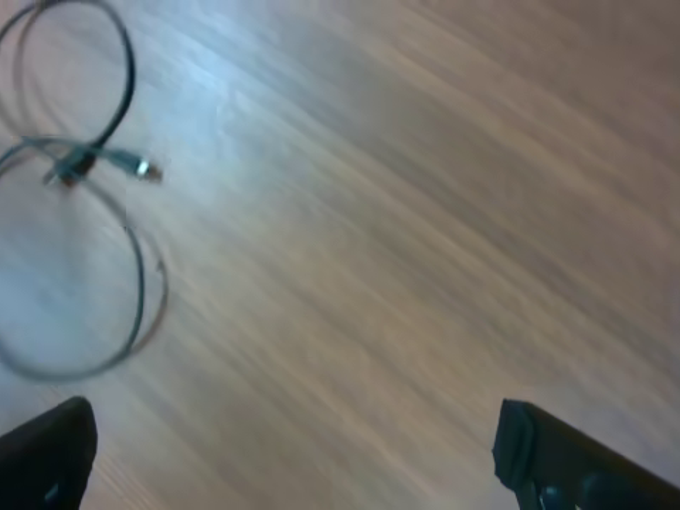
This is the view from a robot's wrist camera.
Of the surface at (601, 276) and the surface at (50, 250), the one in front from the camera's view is the surface at (601, 276).
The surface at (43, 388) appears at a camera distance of 12.8 inches.
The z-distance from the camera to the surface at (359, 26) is 11.8 inches.
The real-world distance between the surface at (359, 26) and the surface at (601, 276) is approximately 8.5 inches.
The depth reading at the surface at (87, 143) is 12.7 inches.
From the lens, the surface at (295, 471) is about 11.9 inches away.
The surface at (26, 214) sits 13.0 inches from the camera.
